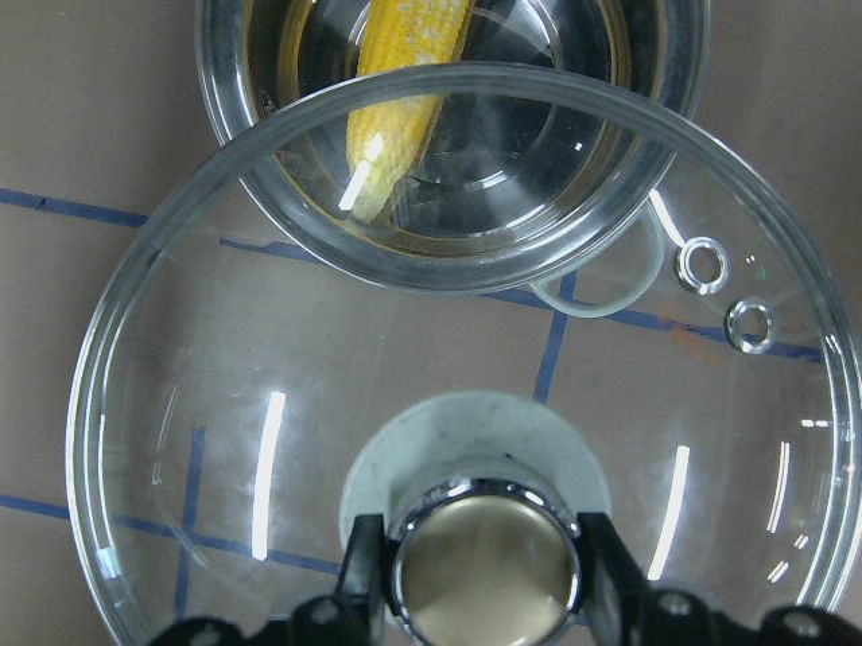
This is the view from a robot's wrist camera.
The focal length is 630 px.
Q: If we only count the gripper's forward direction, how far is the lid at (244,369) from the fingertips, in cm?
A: Along the tool axis, the lid at (244,369) sits beyond the tool tip by 29.5 centimeters.
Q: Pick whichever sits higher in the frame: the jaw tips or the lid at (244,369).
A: The lid at (244,369) is higher in the frame.
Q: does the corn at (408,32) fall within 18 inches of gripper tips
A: Yes
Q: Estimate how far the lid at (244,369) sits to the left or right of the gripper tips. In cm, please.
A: The off-center distance of the lid at (244,369) from the gripper centerline is 15.0 centimeters left.
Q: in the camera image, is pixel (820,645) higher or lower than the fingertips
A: In the camera image, pixel (820,645) appears lower than the fingertips.
